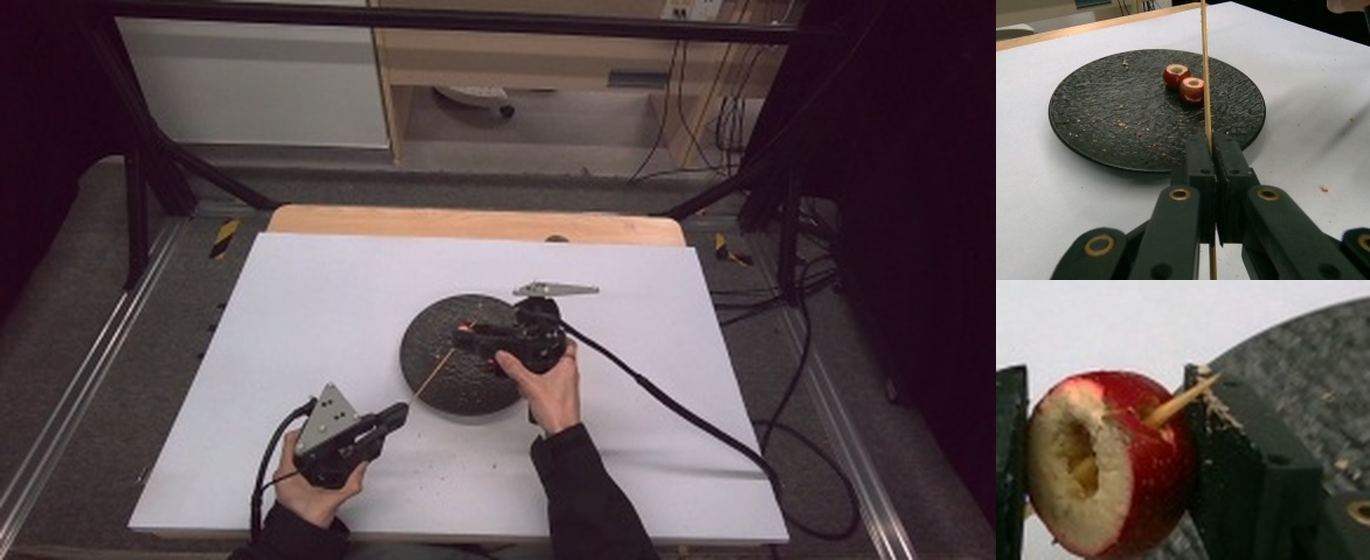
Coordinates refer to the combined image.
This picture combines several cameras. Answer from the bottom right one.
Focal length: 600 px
- Measured from the camera, is pixel 1244,281 farther than pixel 1083,508?
= Yes
- Can you measure pixel 1168,286 to pixel 1002,530? Measure in cm. Just the number.
= 28.4
- Depth-wise, how much farther is pixel 1327,295 than the cored red fruit at 1113,464? Measure in cm. Just the number.
= 20.3
- Could you check if pixel 1168,286 is closer to the camera than 70 cm?
= Yes
- Compare pixel 1111,550 with pixel 1002,530: which one is closer to the camera?
= pixel 1002,530
- Find the depth of pixel 1111,425. Measure in cm. Just the number.
= 9.0
- How far is pixel 1111,425 located from the cored red fruit at 1113,464? Measure in cm. Just the number.
= 0.6
